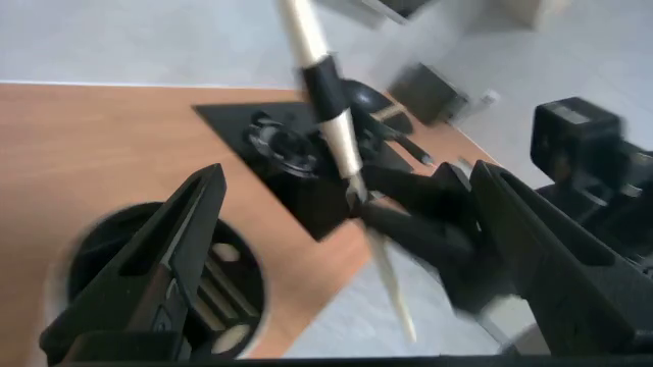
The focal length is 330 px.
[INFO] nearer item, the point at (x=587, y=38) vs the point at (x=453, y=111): The point at (x=587, y=38)
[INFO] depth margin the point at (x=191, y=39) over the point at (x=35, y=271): 35 centimetres
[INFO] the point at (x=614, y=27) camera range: 146 centimetres
